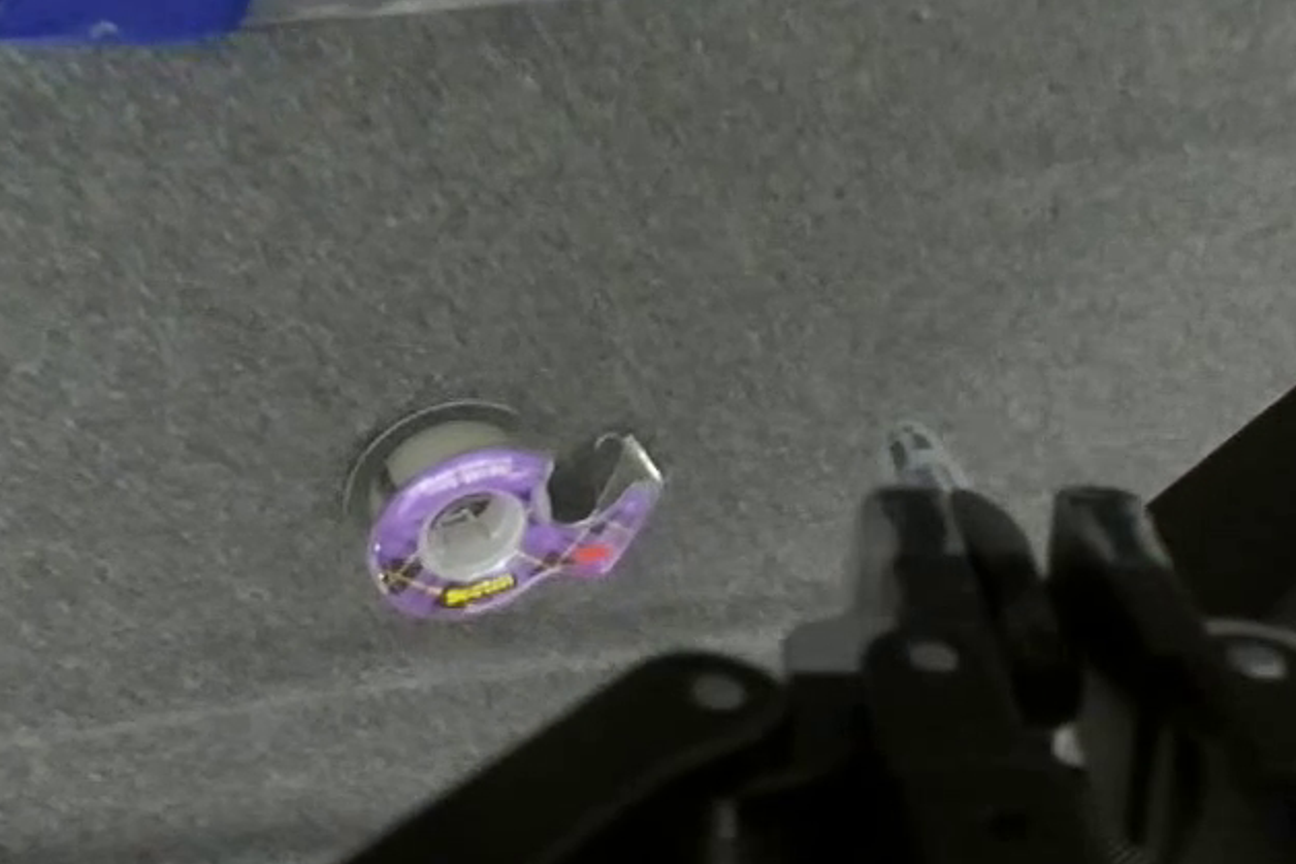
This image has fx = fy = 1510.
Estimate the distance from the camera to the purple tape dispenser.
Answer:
421 mm
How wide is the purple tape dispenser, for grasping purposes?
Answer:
83 mm
